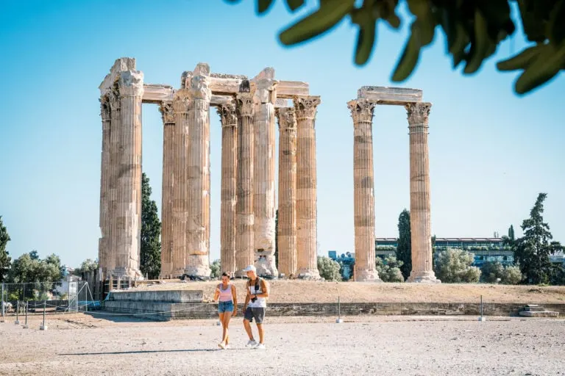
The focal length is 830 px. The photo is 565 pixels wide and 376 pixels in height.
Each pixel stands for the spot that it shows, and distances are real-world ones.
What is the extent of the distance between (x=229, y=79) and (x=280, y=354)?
3050 centimetres

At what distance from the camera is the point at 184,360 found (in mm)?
15086

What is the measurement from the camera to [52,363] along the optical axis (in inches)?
601

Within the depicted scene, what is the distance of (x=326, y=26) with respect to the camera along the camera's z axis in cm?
255

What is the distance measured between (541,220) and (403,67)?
7146 centimetres

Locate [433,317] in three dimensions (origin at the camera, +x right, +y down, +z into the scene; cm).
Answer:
(582, 500, 3183)

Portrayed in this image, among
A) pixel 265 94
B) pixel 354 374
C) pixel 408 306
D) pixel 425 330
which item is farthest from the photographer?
pixel 265 94

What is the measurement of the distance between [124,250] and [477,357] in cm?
2782

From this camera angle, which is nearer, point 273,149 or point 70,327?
point 70,327

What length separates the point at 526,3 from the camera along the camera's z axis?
269 centimetres

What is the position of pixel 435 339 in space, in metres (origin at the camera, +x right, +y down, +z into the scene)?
(3.75, 3.71, 20.20)

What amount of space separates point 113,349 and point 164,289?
58.9ft

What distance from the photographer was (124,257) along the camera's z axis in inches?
1612

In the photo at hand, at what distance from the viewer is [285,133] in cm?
4841

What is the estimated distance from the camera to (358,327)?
2542cm

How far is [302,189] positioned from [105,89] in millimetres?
12283

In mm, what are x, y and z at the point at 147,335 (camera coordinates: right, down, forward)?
(-3572, 3903, 21875)

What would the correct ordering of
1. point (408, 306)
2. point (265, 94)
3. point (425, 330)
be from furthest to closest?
1. point (265, 94)
2. point (408, 306)
3. point (425, 330)

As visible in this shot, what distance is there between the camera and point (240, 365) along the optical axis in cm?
1425

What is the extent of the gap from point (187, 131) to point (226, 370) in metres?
32.4

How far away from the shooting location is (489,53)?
260cm

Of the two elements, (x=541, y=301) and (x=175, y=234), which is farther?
(x=175, y=234)

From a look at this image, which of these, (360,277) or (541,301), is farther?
(360,277)
